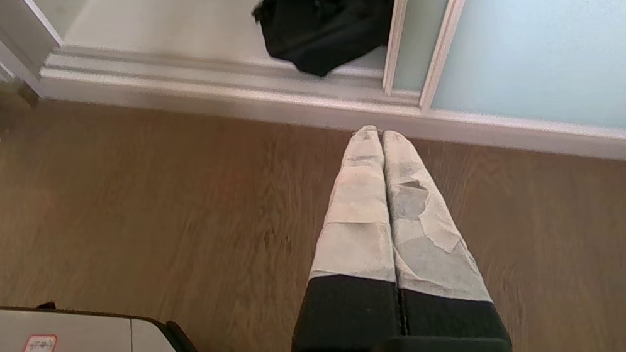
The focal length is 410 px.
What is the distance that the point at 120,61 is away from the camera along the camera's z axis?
89.9cm

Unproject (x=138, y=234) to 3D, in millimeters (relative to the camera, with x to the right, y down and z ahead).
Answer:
(-326, 110, 790)

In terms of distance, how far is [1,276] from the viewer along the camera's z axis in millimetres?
762

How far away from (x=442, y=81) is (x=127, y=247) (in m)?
0.657

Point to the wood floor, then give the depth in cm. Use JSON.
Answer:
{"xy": [126, 199], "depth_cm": 82.4}

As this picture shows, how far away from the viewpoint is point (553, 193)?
79.7 centimetres

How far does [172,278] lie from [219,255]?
3.55 inches

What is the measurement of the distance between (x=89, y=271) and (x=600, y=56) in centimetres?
94.9

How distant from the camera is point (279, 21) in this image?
791mm

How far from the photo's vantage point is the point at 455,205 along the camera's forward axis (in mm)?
794

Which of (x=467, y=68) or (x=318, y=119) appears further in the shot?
(x=318, y=119)

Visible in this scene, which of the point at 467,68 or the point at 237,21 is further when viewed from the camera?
the point at 237,21

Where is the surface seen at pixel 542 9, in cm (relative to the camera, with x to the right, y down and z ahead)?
(33.6, -24.3, 55.9)

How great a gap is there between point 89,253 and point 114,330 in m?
0.361

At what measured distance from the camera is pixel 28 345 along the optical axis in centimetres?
46.7

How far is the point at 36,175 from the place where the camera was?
85.6 cm

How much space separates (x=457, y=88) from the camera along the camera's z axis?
731 mm

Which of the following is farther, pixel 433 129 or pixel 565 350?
pixel 433 129
